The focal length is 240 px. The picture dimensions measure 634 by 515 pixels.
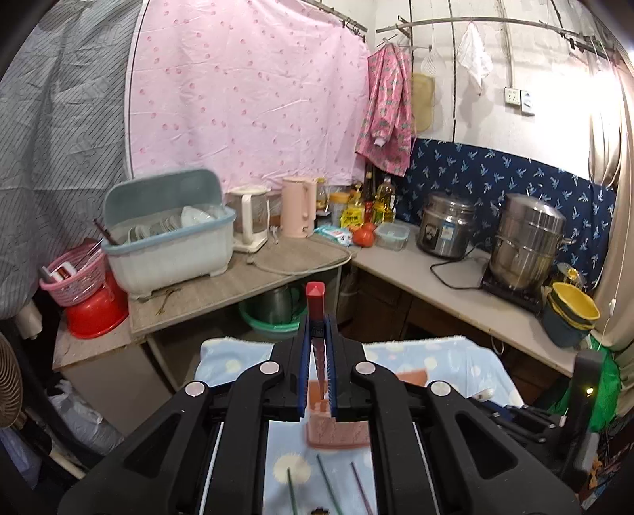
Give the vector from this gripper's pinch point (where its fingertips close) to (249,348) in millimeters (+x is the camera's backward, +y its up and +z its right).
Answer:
(-375, -168, -151)

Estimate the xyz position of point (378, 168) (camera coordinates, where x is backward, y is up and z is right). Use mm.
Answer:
(-1256, 487, 334)

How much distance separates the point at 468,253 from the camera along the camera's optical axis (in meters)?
1.05

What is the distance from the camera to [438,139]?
1138mm

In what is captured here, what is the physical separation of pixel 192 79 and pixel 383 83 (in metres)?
0.93

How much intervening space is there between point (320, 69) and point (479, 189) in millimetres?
960

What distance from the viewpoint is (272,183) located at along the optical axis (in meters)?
1.01

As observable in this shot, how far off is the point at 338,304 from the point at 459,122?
1.18m

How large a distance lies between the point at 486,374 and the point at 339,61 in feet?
4.68

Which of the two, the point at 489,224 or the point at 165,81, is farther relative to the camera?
the point at 489,224

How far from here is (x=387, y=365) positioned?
48.8 centimetres

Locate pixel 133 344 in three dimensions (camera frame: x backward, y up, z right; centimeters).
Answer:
(-50.1, -24.2, -50.9)

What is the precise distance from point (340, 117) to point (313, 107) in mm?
208

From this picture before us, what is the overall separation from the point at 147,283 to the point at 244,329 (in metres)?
0.51

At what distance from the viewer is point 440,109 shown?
3.479 feet

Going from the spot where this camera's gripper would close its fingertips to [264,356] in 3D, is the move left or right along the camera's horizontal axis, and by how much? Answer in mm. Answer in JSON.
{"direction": "left", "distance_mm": 113}

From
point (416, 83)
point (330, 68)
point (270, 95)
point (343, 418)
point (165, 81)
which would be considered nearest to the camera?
point (343, 418)

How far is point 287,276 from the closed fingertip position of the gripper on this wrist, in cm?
61.8

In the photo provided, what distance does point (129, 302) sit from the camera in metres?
0.53

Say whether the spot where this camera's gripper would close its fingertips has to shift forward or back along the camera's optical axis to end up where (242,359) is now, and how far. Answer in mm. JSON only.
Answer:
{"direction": "forward", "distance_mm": 346}

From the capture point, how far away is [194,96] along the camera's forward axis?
0.61 m

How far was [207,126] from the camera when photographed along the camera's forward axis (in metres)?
0.70

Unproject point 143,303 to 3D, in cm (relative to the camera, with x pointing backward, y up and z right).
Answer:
(-54.2, -12.7, -48.3)

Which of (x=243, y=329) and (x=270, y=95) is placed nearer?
(x=270, y=95)

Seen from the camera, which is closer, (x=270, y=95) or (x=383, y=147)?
(x=270, y=95)

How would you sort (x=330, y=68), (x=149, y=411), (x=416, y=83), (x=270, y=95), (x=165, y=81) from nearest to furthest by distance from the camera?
(x=165, y=81) → (x=149, y=411) → (x=270, y=95) → (x=330, y=68) → (x=416, y=83)

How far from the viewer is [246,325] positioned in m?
0.99
